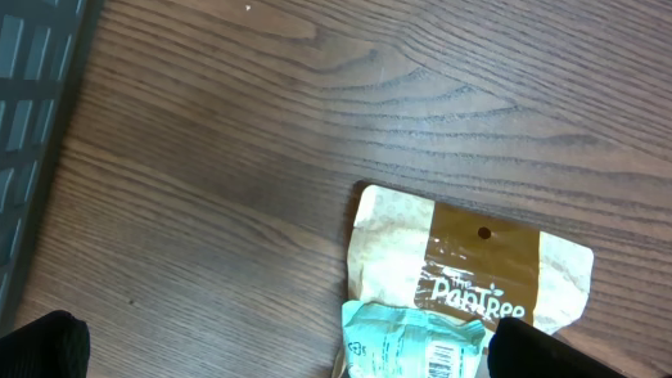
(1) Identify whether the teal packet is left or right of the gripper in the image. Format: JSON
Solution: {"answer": "right"}
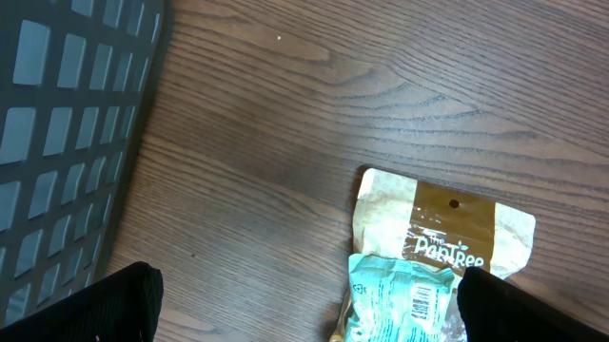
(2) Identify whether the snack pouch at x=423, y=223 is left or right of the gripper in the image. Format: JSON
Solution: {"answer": "right"}
